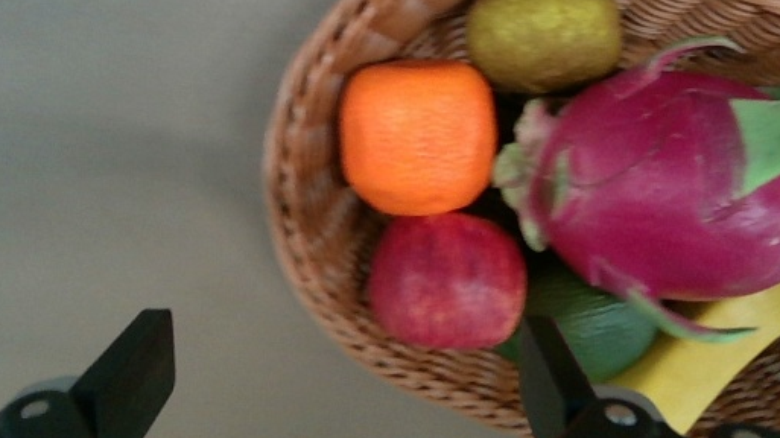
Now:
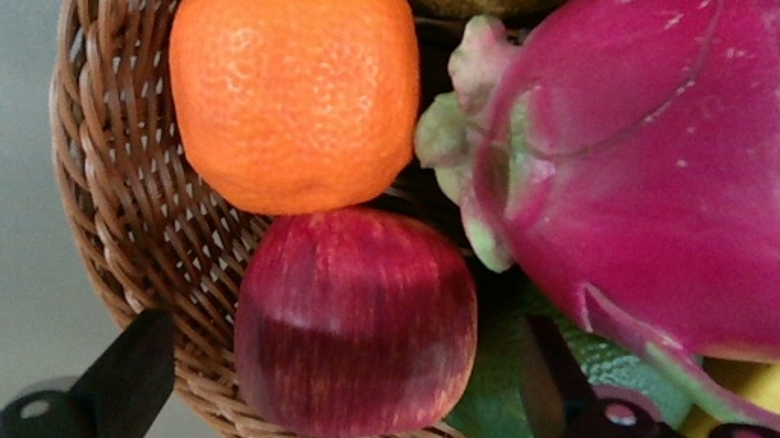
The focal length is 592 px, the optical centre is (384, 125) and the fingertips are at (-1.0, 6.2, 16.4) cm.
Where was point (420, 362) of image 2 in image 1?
[495, 305]
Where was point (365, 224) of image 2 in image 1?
[462, 222]
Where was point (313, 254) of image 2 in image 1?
[432, 241]
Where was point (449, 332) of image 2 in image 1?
[512, 288]
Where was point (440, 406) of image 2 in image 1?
[506, 330]
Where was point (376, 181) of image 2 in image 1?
[470, 196]
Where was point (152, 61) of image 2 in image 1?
[328, 113]
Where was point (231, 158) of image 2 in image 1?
[393, 183]
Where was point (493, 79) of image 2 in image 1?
[542, 137]
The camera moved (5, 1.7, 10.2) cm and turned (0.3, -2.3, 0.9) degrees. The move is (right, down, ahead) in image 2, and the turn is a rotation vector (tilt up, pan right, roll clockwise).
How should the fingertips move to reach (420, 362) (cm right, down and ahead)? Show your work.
Match in image 1: (495, 305)
Lens distortion: small
With the camera's turn undone = (495, 305) rotated by (-0.3, 2.3, -0.9) degrees = (523, 308)
Parallax in x = 523 − 420 = 103 px
Pixels from centre = 523 − 384 = 139 px
Depth = (focal length × move right − pixels from centre × move ahead) / parallax = (592 × 5 − 139 × 10.2) / 103 = (2960 − 1417.8) / 103 = 1542.2 / 103 = 15.0 cm
Right of the camera = (x − centre x) × depth / focal length = (420 − 384) × 15.0 / 592 = 0.9 cm
Down from the camera = (y − centre y) × depth / focal length = (362 − 125) × 15.0 / 592 = 6.0 cm
From the fingertips = (right, down, depth) − fingertips = (0.9, 6.0, 15.0) − (-1.0, 6.2, 16.4) = (1.9, -0.2, -1.4) cm
Would closing now pinch that exact spot? yes
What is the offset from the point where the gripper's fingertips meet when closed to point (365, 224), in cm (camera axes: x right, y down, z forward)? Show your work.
Match in image 1: (462, 222)
Lens distortion: small
With the camera's turn undone = (462, 222) rotated by (-0.3, 2.3, -0.9) degrees = (488, 224)
Parallax in x = 488 − 365 = 123 px
Pixels from centre = 488 − 384 = 104 px
Depth = (focal length × move right − pixels from centre × move ahead) / parallax = (592 × 5 − 104 × 10.2) / 123 = (2960 − 1060.8) / 123 = 1899.2 / 123 = 15.4 cm
Right of the camera = (x − centre x) × depth / focal length = (365 − 384) × 15.4 / 592 = -0.5 cm
Down from the camera = (y − centre y) × depth / focal length = (224 − 125) × 15.4 / 592 = 2.6 cm
From the fingertips = (right, down, depth) − fingertips = (-0.5, 2.6, 15.4) − (-1.0, 6.2, 16.4) = (0.5, -3.6, -1.0) cm
Would closing now pinch that exact spot? no
